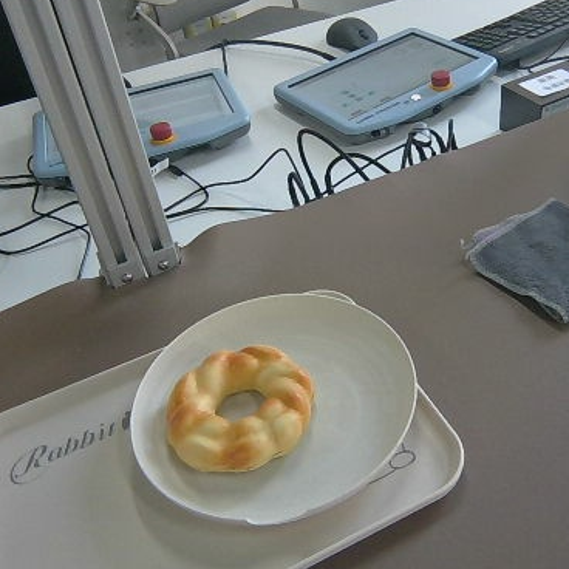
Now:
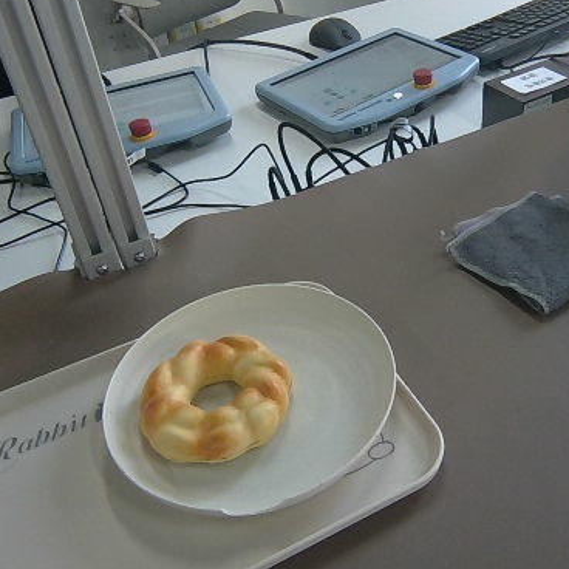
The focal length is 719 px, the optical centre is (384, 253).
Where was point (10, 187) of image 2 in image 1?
[33, 191]
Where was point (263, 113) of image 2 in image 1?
[282, 115]
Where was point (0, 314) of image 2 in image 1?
[28, 322]
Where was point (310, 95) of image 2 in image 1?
[327, 96]
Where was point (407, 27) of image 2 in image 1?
[424, 26]
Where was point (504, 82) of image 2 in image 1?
[522, 85]
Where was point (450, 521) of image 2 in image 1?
[471, 532]
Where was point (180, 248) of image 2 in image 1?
[202, 256]
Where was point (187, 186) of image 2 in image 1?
[208, 189]
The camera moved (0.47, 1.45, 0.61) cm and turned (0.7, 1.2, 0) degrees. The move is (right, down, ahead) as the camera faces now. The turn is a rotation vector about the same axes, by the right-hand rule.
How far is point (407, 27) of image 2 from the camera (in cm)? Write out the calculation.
In image 1: (424, 26)
Lens distortion: small
Without the rotation = (424, 26) rotated by (-0.7, -1.2, 0) degrees = (409, 36)
Disparity in y = 36 - 27 = 9 px, too small to triangulate
Depth ≈ 132.5 cm
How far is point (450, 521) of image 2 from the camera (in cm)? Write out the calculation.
In image 1: (471, 532)
Lens distortion: small
Without the rotation = (471, 532) rotated by (-0.7, -1.2, 0) degrees = (456, 541)
Disparity in y = 541 - 521 = 20 px
Pixels from centre = 541 - 253 = 288 px
Depth = (focal length × move down - pixels from centre × move ahead) / disparity = (719 × 1.45 - 288 × 0.61) / 20 = (1042.55 - 175.68) / 20 = 866.87 / 20 = 43.3 cm
